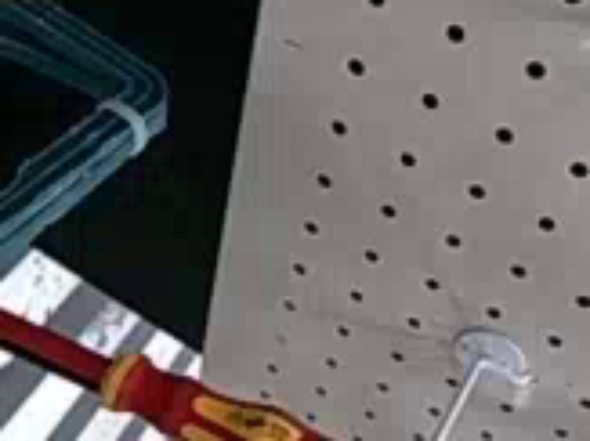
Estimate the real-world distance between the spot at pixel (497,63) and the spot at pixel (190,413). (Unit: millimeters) 173 millimeters
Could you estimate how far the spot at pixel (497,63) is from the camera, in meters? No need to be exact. 0.25 meters
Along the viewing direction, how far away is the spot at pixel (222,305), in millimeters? 412 millimeters
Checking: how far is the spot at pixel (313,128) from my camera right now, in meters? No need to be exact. 0.31 meters
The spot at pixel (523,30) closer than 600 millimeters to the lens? Yes
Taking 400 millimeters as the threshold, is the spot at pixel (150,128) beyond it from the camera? No
